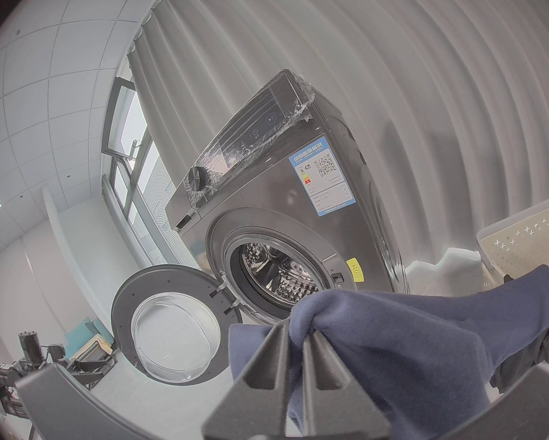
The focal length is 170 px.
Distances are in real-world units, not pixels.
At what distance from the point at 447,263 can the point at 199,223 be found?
113.9 cm

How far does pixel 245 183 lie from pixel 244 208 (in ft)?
0.196

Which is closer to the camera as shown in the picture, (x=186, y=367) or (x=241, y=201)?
(x=241, y=201)

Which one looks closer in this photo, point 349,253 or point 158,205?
point 349,253

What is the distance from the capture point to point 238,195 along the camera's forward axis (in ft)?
1.213

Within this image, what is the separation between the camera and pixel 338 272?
327 mm

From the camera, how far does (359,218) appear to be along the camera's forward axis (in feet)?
0.855

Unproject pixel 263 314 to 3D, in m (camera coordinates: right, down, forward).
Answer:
(-0.042, 0.325, 0.553)

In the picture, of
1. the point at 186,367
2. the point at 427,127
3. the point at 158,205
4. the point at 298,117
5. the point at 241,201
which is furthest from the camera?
the point at 158,205

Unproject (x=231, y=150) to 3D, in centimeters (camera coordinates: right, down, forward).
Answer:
(-8.4, -13.6, 32.8)

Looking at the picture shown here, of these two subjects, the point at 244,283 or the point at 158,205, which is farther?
the point at 158,205

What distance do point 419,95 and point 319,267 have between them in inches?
32.03

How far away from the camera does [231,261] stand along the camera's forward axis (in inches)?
20.33

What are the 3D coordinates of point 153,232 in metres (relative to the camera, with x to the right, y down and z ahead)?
(-2.055, 0.193, 2.649)

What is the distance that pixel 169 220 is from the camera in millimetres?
587

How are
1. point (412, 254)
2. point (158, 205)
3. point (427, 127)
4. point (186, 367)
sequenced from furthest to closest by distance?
point (158, 205), point (412, 254), point (427, 127), point (186, 367)

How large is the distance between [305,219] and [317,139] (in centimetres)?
13.9

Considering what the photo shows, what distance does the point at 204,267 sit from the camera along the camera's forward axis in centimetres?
60.9

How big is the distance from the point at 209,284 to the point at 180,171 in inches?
42.50

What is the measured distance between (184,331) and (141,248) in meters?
3.683

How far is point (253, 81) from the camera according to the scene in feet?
2.455

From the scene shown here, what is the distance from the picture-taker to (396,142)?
58.6 centimetres

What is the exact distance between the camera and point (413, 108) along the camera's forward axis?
0.546 metres
